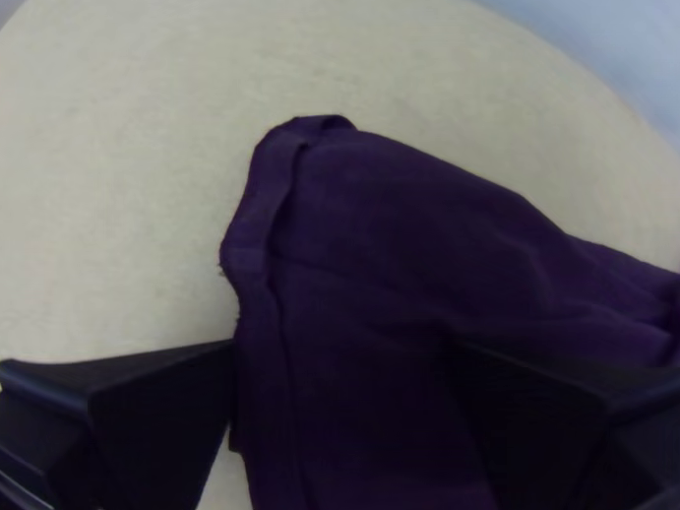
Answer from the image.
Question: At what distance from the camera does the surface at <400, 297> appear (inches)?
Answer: Somewhere near 5 in.

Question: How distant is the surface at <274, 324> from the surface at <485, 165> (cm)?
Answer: Somewhere around 13 cm.

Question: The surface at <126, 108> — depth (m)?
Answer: Roughly 0.13 m from the viewpoint.

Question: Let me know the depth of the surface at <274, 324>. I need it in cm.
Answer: Depth: 11 cm.

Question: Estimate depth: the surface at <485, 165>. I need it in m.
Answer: 0.16 m from the camera.

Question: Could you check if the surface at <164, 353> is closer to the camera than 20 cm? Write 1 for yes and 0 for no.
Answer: 1

